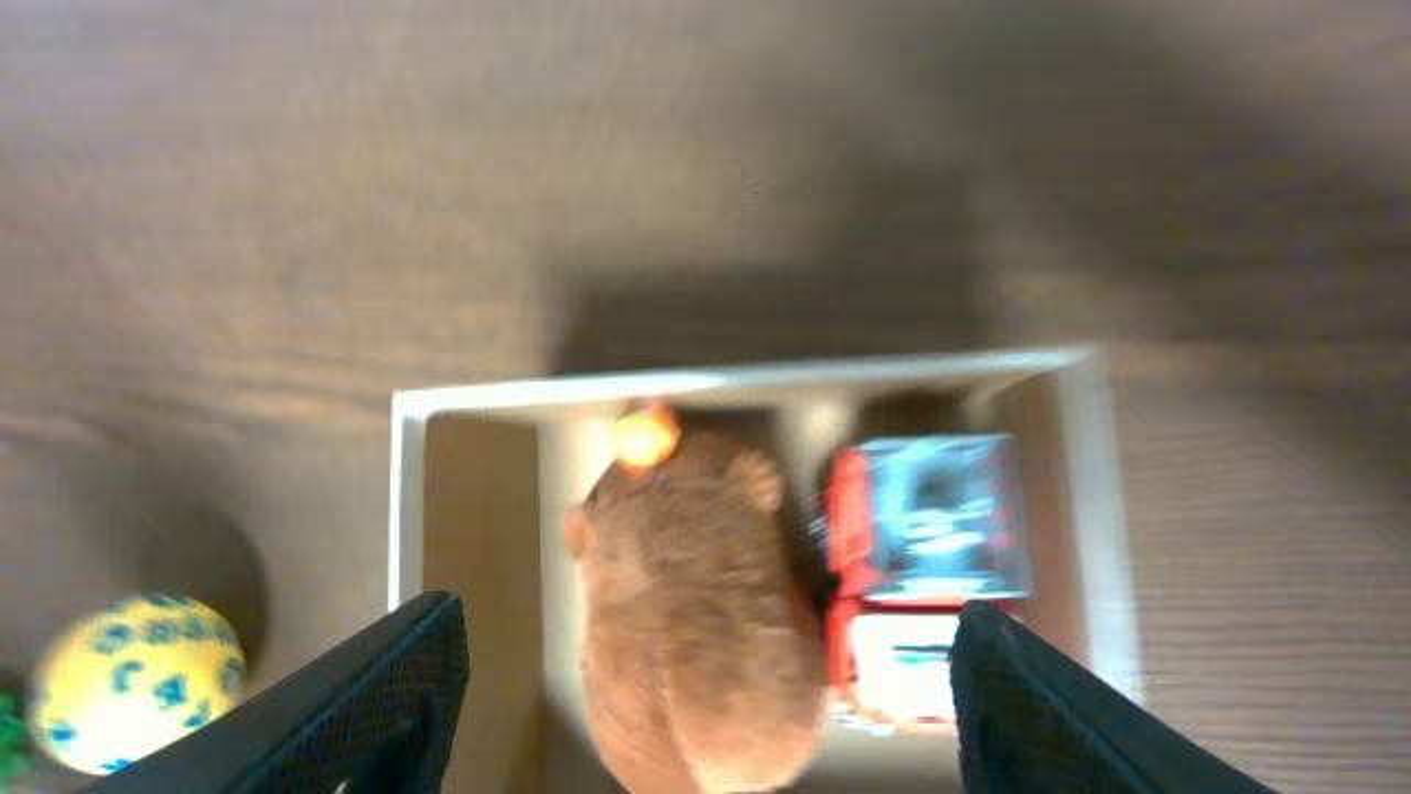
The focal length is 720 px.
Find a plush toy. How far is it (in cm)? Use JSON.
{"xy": [702, 647], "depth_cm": 21.2}
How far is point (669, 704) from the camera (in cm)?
20.8
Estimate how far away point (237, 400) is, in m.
0.330
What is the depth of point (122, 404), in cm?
34.0
